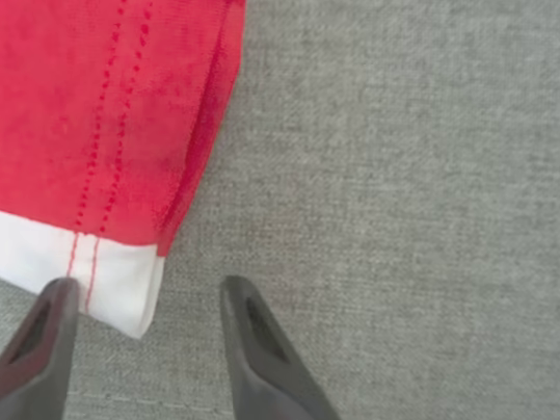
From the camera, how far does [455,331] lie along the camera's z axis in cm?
10.7

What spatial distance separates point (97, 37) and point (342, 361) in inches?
3.16

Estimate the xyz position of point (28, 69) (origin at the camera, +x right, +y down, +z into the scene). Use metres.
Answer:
(-0.049, -0.028, 0.095)

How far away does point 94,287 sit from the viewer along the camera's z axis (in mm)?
102

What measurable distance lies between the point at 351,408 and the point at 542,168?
5.8cm

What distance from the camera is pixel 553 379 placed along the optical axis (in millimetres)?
111

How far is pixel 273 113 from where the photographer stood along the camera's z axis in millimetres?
100

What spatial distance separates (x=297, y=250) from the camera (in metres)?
0.10

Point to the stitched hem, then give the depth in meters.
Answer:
(126,74), 0.096 meters

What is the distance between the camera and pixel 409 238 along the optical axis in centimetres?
10.4

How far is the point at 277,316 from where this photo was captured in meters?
0.10

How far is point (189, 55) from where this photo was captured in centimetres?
9.7

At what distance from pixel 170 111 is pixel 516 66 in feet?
0.21

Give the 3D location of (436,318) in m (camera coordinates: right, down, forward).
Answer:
(0.030, 0.021, 0.106)
